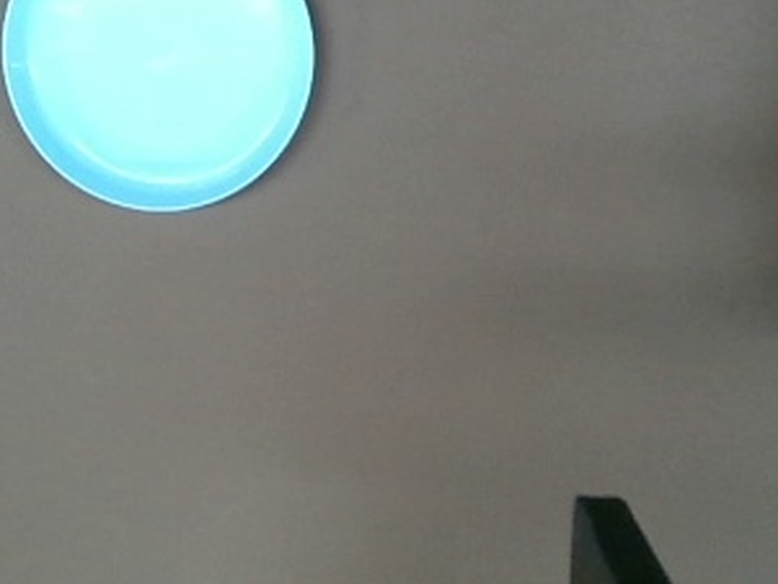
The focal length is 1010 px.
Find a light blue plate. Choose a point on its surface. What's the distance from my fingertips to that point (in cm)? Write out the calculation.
Where the fingertips would meet: pixel (276, 552), depth ≈ 16.4 cm
Light blue plate: pixel (156, 21), depth ≈ 59.3 cm
Forward = object depth - fingertip depth = 59.3 - 16.4 = 42.9 cm
Right of the fingertips ≈ -9.8 cm
Down from the fingertips ≈ -15.2 cm
Straight-line distance = √(forward² + right² + down²) = √(42.9² + (-9.8)² + (-15.2)²) = 46.6 cm
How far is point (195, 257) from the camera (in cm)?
62.1
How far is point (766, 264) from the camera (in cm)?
60.2
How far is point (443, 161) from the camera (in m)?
0.603
